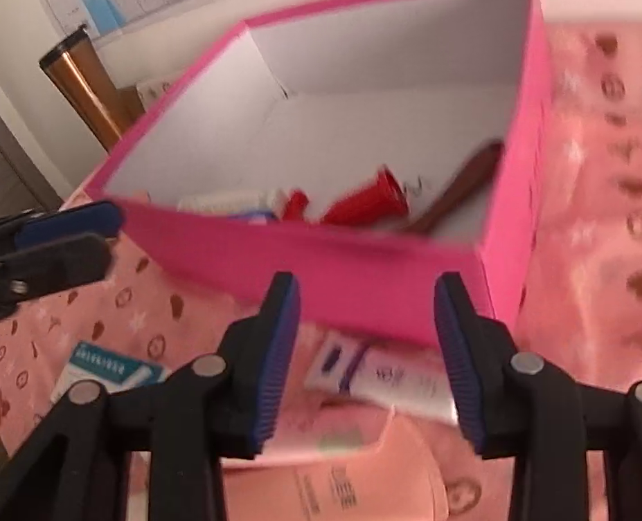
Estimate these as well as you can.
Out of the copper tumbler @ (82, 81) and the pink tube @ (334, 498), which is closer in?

The pink tube

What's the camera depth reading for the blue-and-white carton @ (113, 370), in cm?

28.7 cm

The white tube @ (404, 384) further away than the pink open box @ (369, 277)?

Yep

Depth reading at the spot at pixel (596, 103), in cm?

27.3 cm

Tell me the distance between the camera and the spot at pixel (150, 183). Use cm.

34.2 cm

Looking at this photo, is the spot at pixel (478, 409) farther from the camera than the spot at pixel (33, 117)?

Nope

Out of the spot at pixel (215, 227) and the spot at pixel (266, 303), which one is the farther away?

The spot at pixel (215, 227)

